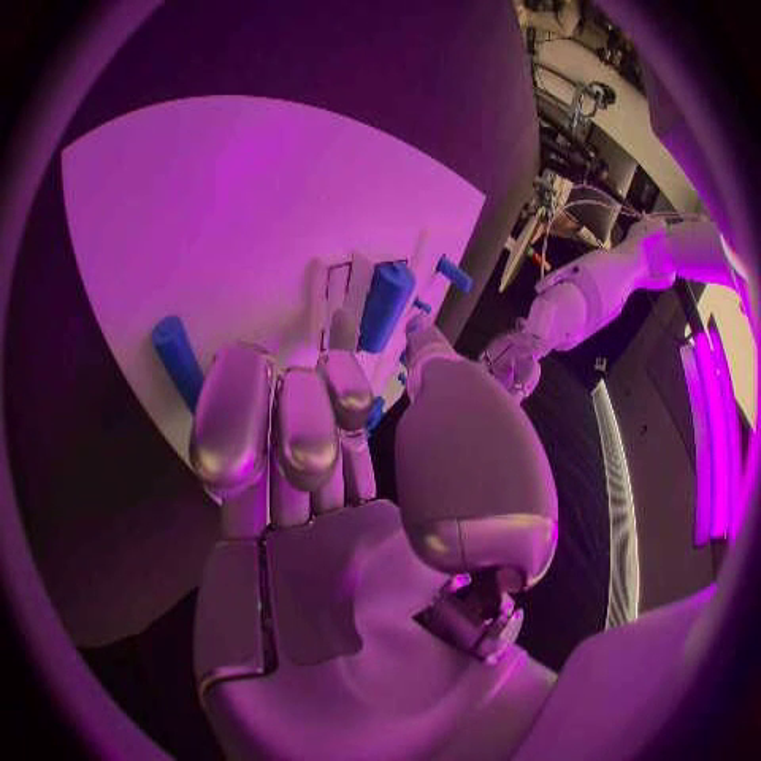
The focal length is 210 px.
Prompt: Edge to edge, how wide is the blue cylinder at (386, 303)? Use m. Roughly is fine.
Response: 0.03

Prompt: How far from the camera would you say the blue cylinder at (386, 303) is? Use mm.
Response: 148

